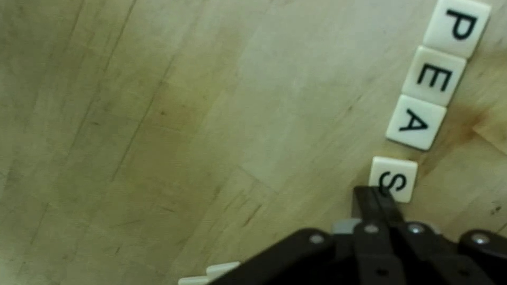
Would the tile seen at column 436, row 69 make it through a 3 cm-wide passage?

Yes.

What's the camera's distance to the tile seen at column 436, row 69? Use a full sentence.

Along the camera's viewing axis, the tile seen at column 436, row 69 is 14.8 cm out.

